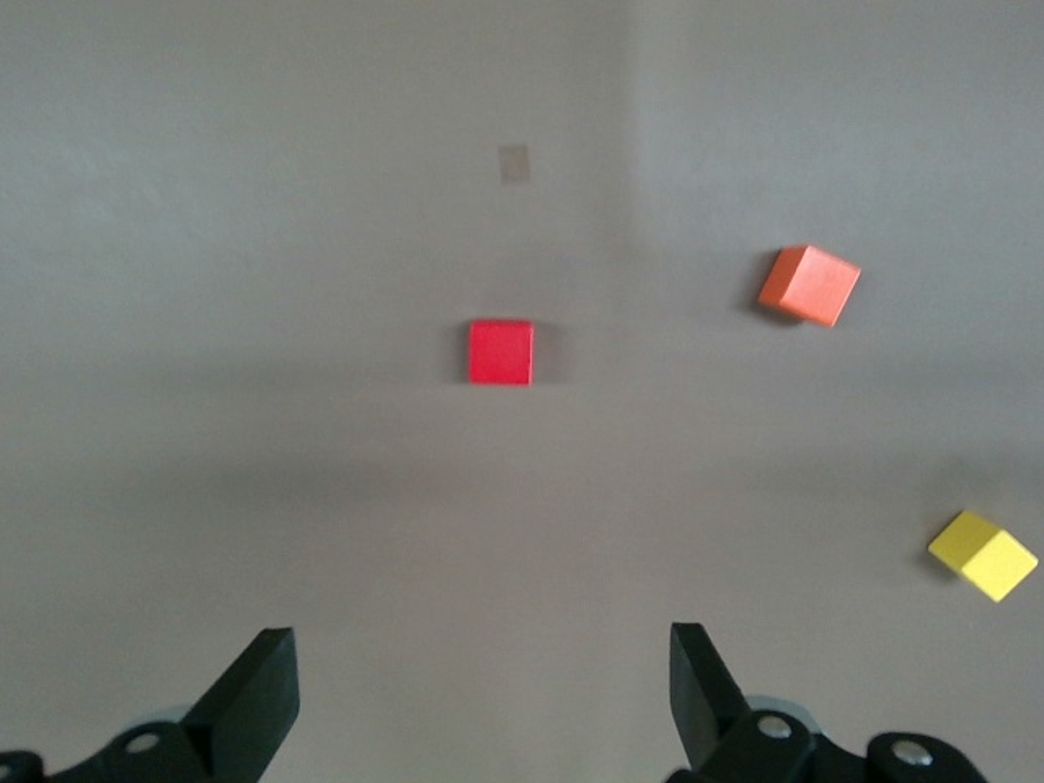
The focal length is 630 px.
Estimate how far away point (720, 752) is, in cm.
10.0
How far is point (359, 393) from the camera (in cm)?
54.7
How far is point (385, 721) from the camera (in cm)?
61.4
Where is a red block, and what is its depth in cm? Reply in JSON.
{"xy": [501, 343], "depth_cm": 49.5}
